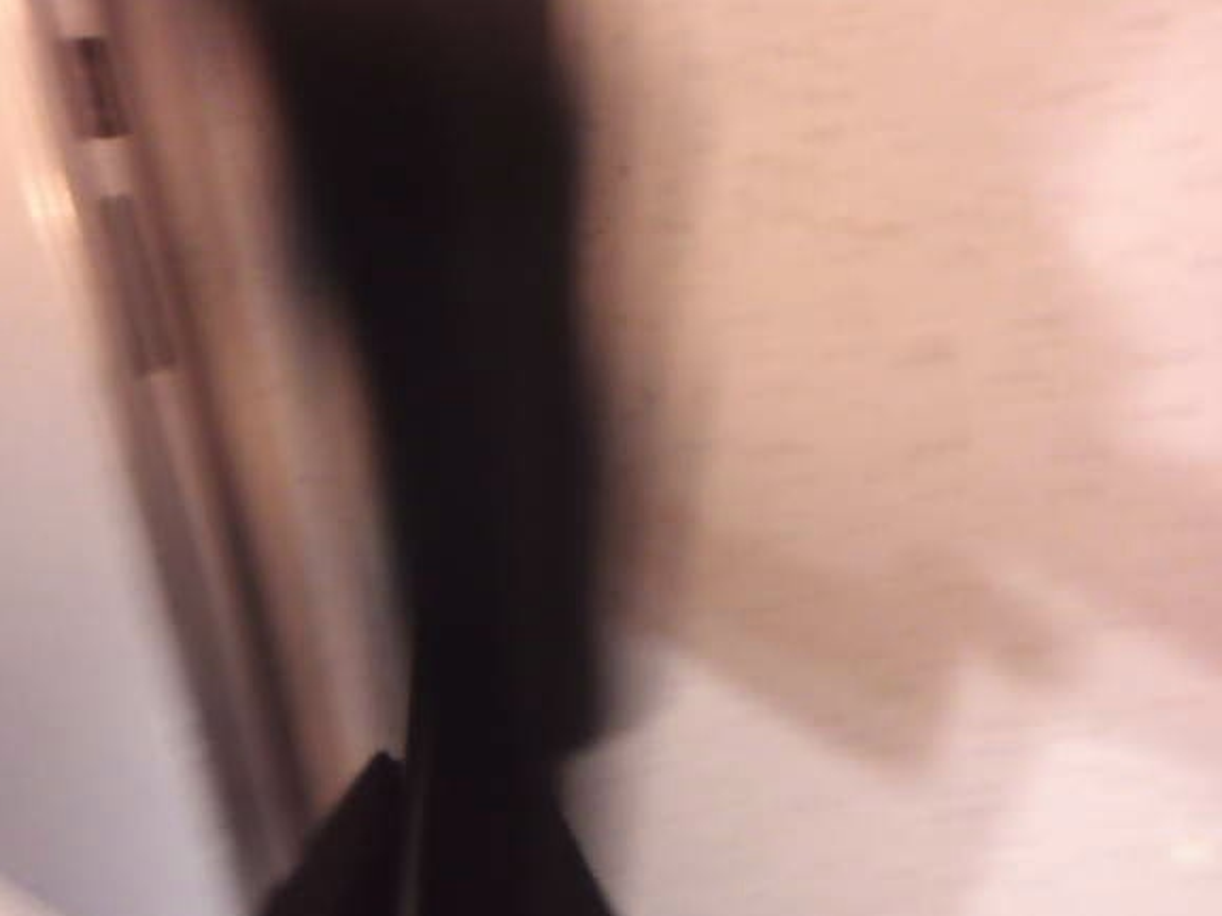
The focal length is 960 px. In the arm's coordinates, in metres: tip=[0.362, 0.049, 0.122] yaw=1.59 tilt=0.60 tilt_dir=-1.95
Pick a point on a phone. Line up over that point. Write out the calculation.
Phone: at (468, 379)
Spot straight below the gripper: (599, 668)
Offset right in the image ≈ -0.018 m
Offset up in the image ≈ 0.033 m
Image right, in the arm's axes = (cos(yaw), sin(yaw)) = (cos(1.59), sin(1.59)) = (-0.019, 1.000)
Image up, in the arm's axes = (-sin(yaw), cos(yaw)) = (-1.000, -0.019)
Move = offset right × image right + offset up × image up = -0.018 × (-0.019, 1.000) + 0.033 × (-1.000, -0.019) = (-0.033, -0.019) m
Target = tip + move = (0.362, 0.049) + (-0.033, -0.019) = (0.329, 0.030) m
Distance to move = √((-0.033)² + (-0.019)²) = 0.038 m
Lined up to begin with (within 0.02 m)? 0.038 ≥ 0.02, so no
